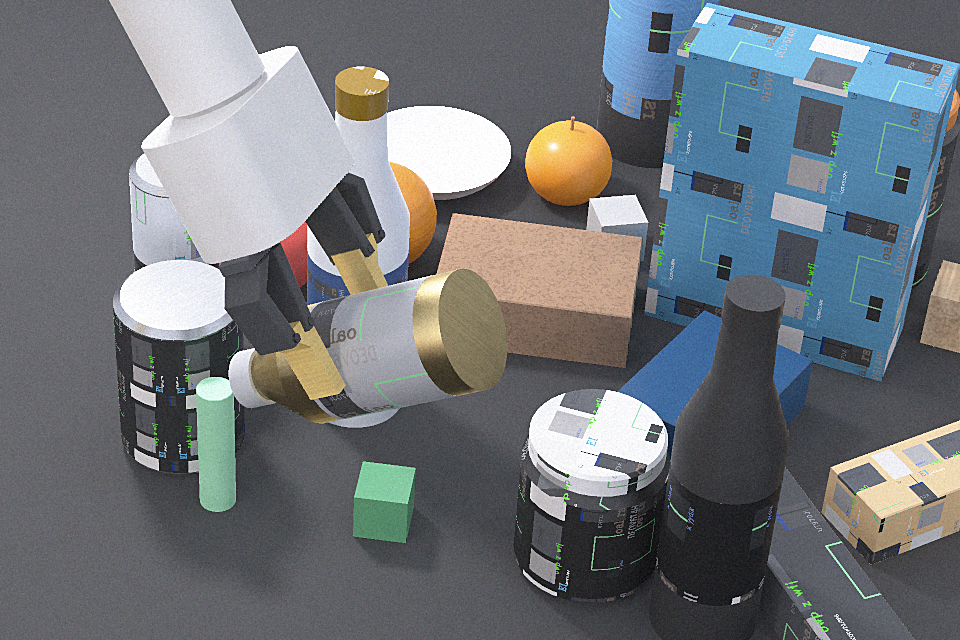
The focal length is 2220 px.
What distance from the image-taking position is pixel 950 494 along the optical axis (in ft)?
4.220

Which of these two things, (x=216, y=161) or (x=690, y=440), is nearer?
(x=216, y=161)

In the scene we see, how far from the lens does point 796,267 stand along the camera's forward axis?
139.4 centimetres

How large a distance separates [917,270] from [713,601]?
0.377m

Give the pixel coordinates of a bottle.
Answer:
(724, 478)

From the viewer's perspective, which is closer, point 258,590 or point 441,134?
point 258,590

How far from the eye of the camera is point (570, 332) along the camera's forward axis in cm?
140.6

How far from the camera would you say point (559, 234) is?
1456 mm

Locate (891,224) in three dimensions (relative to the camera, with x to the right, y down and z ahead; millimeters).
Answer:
(250, -58, 1349)

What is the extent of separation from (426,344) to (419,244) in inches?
16.28

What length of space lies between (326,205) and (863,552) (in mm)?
404

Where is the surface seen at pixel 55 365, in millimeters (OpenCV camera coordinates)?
(-266, 28, 1390)

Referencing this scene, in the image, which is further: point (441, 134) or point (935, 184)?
point (441, 134)

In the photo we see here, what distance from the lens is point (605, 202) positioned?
150.4 centimetres

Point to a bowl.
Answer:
(447, 148)

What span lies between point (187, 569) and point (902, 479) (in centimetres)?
41.6

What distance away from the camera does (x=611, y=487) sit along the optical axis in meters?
1.195

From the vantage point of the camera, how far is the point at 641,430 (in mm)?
1223

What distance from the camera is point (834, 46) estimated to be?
1.345 meters
